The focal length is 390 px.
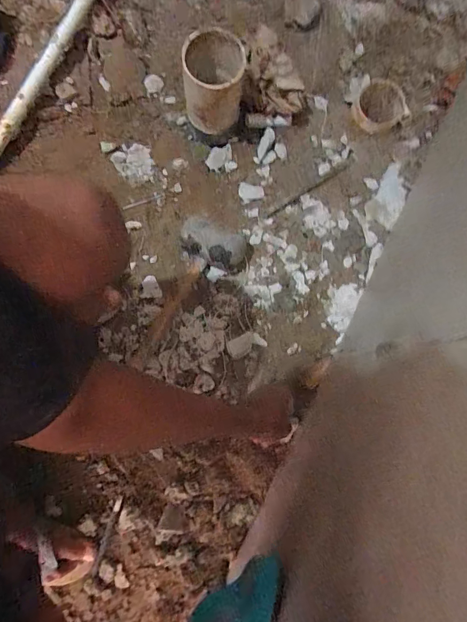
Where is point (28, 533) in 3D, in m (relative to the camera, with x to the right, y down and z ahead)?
(-0.308, 0.336, 0.584)

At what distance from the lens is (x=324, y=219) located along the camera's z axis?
711mm

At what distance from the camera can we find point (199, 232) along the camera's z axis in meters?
0.633

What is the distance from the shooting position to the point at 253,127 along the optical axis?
2.442ft

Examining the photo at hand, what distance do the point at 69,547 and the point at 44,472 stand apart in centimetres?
11.9

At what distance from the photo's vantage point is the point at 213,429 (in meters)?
0.627

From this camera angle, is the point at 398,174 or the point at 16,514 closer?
the point at 16,514

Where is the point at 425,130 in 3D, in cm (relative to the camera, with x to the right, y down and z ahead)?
(37.4, -35.2, 75.8)

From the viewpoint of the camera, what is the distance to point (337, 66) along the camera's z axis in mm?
754

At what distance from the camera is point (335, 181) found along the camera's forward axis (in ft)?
2.412

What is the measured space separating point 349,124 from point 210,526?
76.2 cm

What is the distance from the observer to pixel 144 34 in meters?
0.767

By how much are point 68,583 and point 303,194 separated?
760 mm

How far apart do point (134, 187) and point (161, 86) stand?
22.3cm

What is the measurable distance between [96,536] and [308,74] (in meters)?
0.907

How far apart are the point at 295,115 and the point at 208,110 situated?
7.21 inches

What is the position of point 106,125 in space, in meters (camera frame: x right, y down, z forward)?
(-0.249, -0.366, 0.763)

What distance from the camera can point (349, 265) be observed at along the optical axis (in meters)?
0.686

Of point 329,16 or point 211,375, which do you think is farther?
point 329,16

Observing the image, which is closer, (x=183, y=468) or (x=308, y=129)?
(x=183, y=468)

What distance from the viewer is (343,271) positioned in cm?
68.5
